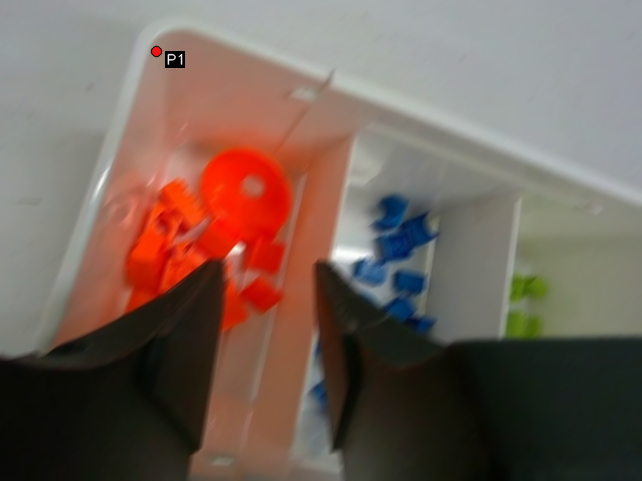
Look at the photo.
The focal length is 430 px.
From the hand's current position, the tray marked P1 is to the left.
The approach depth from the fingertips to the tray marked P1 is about 54 mm.
